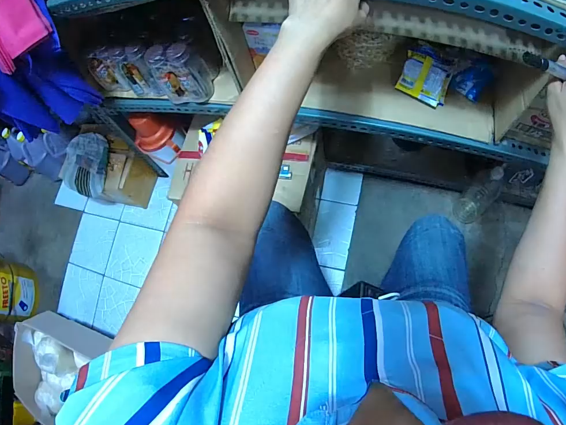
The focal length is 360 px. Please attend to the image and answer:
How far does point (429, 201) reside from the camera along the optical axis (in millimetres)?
1036

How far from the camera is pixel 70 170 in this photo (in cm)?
105.2

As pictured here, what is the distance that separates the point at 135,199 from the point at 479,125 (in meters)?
1.01

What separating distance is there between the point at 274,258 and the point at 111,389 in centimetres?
46.0

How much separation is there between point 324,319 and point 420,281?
0.37m

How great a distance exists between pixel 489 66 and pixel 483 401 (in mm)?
625

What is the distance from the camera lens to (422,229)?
68.8 centimetres

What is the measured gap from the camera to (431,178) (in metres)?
1.03

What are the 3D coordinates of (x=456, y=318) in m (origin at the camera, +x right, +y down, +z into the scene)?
(0.148, 0.090, 0.268)

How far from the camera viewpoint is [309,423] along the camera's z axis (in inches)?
5.99

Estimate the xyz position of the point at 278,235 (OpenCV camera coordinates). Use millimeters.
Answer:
(-8, 43, 663)

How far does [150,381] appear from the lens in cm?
19.4

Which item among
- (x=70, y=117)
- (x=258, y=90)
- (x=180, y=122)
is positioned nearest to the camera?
(x=258, y=90)

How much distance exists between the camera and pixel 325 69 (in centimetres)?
67.9

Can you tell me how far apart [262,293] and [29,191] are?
51.59 inches

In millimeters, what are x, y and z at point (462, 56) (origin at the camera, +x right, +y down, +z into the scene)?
(340, -309, 577)

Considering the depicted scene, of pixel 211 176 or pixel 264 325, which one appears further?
pixel 211 176

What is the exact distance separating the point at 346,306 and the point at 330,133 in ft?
2.64

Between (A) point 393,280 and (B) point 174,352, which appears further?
(A) point 393,280

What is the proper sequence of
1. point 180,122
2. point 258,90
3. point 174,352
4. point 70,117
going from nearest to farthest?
point 174,352 < point 258,90 < point 70,117 < point 180,122

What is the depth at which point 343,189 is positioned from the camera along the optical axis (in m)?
1.07

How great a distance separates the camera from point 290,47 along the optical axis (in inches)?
12.74
